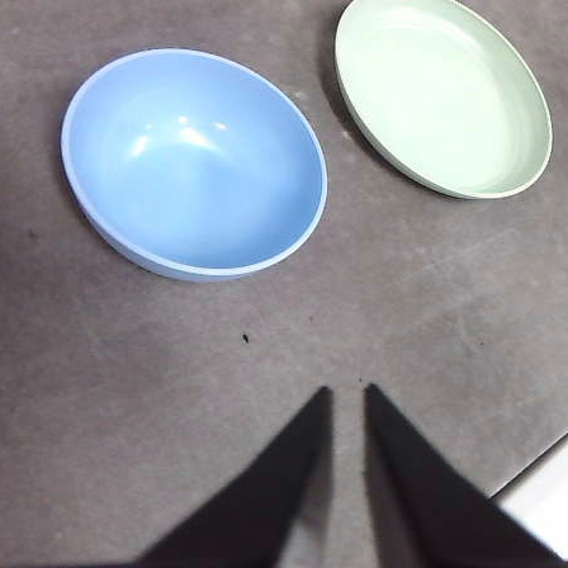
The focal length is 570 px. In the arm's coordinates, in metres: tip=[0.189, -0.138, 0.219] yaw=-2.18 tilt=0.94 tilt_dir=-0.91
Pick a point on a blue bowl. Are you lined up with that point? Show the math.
Blue bowl: at (195, 171)
Spot straight below the gripper: (200, 514)
Gap right in the picture ≈ -0.030 m
Gap up in the picture ≈ 0.189 m
Picture right, in the arm's axes = (cos(yaw), sin(yaw)) = (cos(-2.18), sin(-2.18)) = (-0.572, -0.820)
Picture up, in the arm's axes = (-sin(yaw), cos(yaw)) = (0.820, -0.572)
Move = gap right × picture right + gap up × picture up = -0.030 × (-0.572, -0.820) + 0.189 × (0.820, -0.572) = (0.172, -0.084) m
New position = tip + move = (0.189, -0.138) + (0.172, -0.084) = (0.361, -0.222) m
Length of the move = √(0.172² + (-0.084)²) = 0.191 m
Lined up (within 0.02 m)? 0.191 ≥ 0.02, so no
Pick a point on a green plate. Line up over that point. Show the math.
Green plate: at (444, 95)
Spot straight below the gripper: (200, 514)
Gap right in the picture ≈ 0.156 m
Gap up in the picture ≈ 0.326 m
Picture right, in the arm's axes = (cos(yaw), sin(yaw)) = (cos(-2.18), sin(-2.18)) = (-0.572, -0.820)
Picture up, in the arm's axes = (-sin(yaw), cos(yaw)) = (0.820, -0.572)
Move = gap right × picture right + gap up × picture up = 0.156 × (-0.572, -0.820) + 0.326 × (0.820, -0.572) = (0.178, -0.314) m
New position = tip + move = (0.189, -0.138) + (0.178, -0.314) = (0.367, -0.452) m
Length of the move = √(0.178² + (-0.314)²) = 0.361 m
Lined up before the move (within 0.02 m)? 0.361 ≥ 0.02, so no
